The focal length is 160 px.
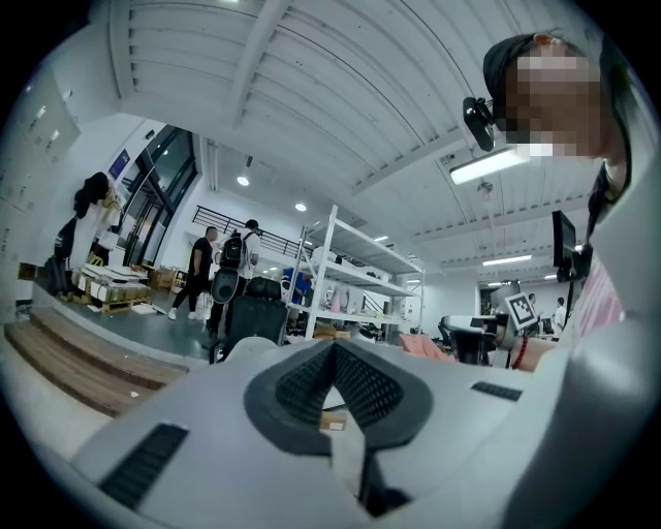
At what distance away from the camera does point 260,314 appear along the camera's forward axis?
1.292m

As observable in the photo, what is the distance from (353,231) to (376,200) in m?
1.310

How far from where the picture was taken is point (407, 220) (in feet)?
9.210

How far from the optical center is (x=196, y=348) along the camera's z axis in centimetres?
119.6

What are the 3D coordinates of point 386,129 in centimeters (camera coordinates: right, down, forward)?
(57.7, -143.7, 130.7)

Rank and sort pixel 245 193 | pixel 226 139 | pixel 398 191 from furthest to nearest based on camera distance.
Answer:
1. pixel 245 193
2. pixel 398 191
3. pixel 226 139

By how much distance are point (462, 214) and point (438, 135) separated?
1.632 metres

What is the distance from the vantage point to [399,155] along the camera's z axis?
1.580m

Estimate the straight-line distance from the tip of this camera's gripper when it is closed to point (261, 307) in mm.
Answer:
1411

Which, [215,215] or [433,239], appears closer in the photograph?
[433,239]

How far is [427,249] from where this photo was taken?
3.740m

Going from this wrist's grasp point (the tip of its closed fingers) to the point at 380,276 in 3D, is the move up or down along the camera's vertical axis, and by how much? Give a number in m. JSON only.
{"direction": "down", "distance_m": 0.095}

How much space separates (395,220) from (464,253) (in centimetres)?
244.0

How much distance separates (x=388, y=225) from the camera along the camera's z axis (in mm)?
2863

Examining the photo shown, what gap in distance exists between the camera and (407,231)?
320.6 cm

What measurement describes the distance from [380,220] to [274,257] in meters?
5.518

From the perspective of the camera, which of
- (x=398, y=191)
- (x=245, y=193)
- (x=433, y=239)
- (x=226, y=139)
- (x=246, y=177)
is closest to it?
(x=226, y=139)

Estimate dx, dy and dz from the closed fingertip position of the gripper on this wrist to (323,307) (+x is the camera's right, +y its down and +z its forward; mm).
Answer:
(-89, 343, 1281)

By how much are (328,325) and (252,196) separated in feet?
23.479

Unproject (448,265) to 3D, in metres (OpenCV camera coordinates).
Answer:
(3.546, 0.029, 4.125)

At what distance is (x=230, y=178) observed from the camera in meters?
5.237

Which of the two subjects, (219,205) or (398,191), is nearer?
(398,191)

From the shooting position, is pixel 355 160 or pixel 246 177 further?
pixel 246 177

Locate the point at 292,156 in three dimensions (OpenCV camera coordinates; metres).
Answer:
(-0.502, -1.358, 1.705)

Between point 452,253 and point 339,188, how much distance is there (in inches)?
141.98

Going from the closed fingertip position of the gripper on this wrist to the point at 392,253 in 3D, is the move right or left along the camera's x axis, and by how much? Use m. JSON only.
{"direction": "right", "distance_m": 0.751}

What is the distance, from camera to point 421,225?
9.423 feet
